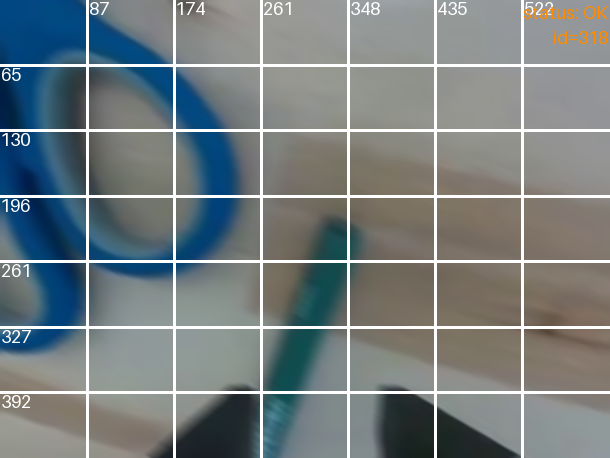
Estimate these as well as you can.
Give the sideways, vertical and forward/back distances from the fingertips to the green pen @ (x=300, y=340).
Left 0.2 centimeters, then up 0.4 centimeters, then forward 2.2 centimeters
